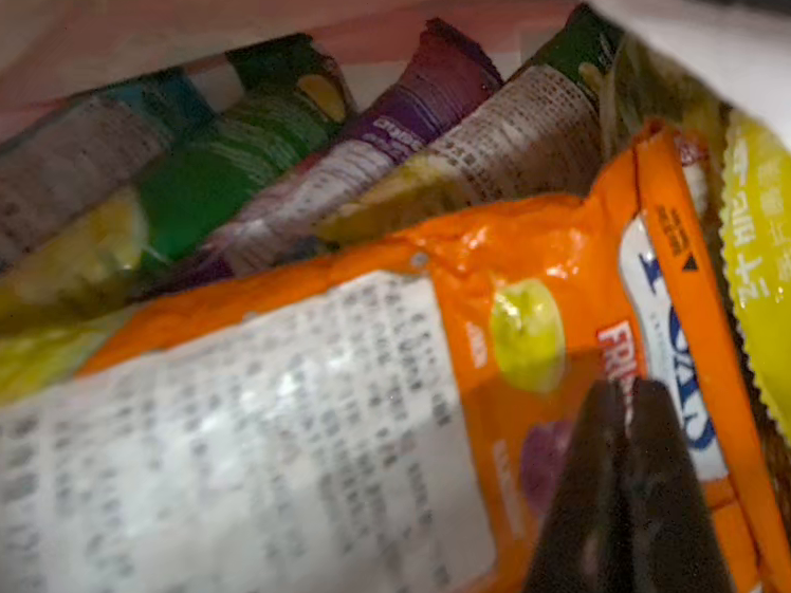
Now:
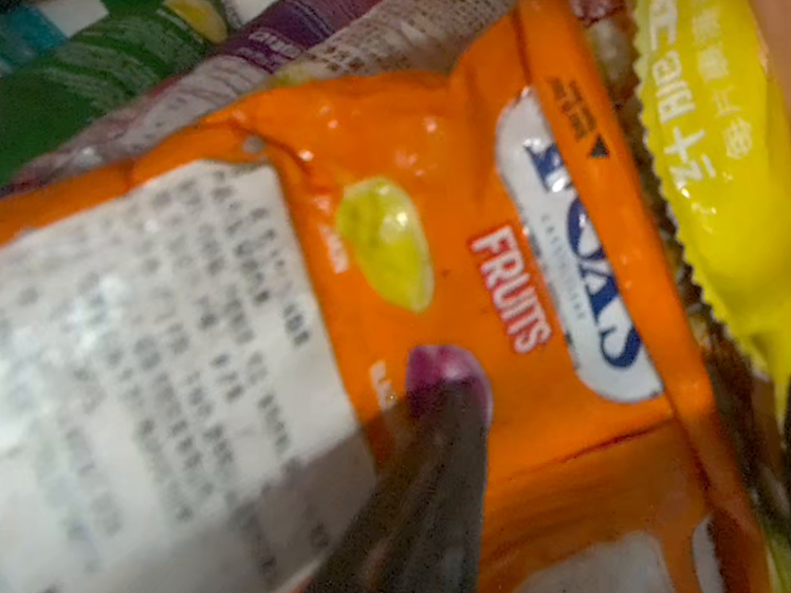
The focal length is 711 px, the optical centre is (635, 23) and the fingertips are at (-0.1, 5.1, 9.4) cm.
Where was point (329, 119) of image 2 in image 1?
[488, 236]
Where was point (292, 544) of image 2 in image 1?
[420, 579]
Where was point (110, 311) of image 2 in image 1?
[307, 386]
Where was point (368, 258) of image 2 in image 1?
[508, 350]
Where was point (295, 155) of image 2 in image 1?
[452, 268]
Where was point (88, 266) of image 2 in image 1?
[294, 349]
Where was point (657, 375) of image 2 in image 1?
[724, 460]
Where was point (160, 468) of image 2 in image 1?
[333, 512]
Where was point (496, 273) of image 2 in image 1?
[613, 359]
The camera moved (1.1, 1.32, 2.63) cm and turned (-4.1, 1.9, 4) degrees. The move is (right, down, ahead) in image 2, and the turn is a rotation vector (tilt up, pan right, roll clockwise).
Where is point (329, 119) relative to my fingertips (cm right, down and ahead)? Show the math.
In image 1: (488, 236)
Lens distortion: small
Without the rotation = (488, 236) rotated by (4.1, -1.9, -4) degrees = (480, 193)
Disparity in x = 480 - 329 = 151 px
Pixels from centre = 480 - 635 = -155 px
Depth = (focal length * move right - pixels from centre * move ahead) / disparity = (711 * 1.1 - (-155) * 2.63) / 151 = (782.1 - (-407.65)) / 151 = 1189.75 / 151 = 7.9 cm
Right of the camera = (x - centre x) * depth / focal length = (329 - 635) * 7.9 / 711 = -3.4 cm
Down from the camera = (y - centre y) * depth / focal length = (119 - 23) * 7.9 / 711 = 1.1 cm
From the fingertips = (right, down, depth) - fingertips = (-3.4, 1.1, 7.9) - (-0.1, 5.1, 9.4) = (-3.3, -4.0, -1.5) cm
Between the fingers? no
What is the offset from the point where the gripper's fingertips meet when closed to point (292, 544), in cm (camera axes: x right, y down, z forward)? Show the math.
In image 1: (420, 579)
Lens distortion: small
Without the rotation = (420, 579) rotated by (4.1, -1.9, -4) degrees = (442, 519)
Disparity in x = 442 - 292 = 150 px
Pixels from centre = 442 - 635 = -193 px
Depth = (focal length * move right - pixels from centre * move ahead) / disparity = (711 * 1.1 - (-193) * 2.63) / 150 = (782.1 - (-507.59)) / 150 = 1289.69 / 150 = 8.6 cm
Right of the camera ~ -4.1 cm
Down from the camera ~ 5.9 cm
From the fingertips = (right, down, depth) - fingertips = (-4.1, 5.9, 8.6) - (-0.1, 5.1, 9.4) = (-4.0, 0.8, -0.8) cm
Between the fingers? maybe
